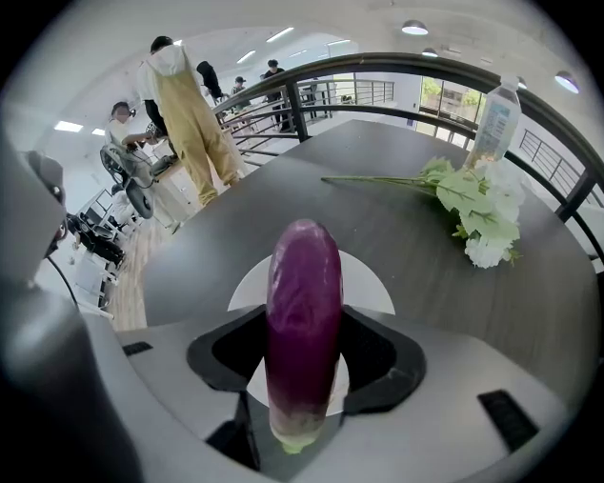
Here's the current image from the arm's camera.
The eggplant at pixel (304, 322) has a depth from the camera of 7.8cm.
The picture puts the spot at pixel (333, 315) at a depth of 8.5cm.
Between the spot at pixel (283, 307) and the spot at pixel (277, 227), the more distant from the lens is the spot at pixel (277, 227).
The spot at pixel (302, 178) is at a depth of 25.1cm.
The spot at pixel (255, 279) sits 15.0cm from the camera.
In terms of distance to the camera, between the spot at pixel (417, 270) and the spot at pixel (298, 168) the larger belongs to the spot at pixel (298, 168).
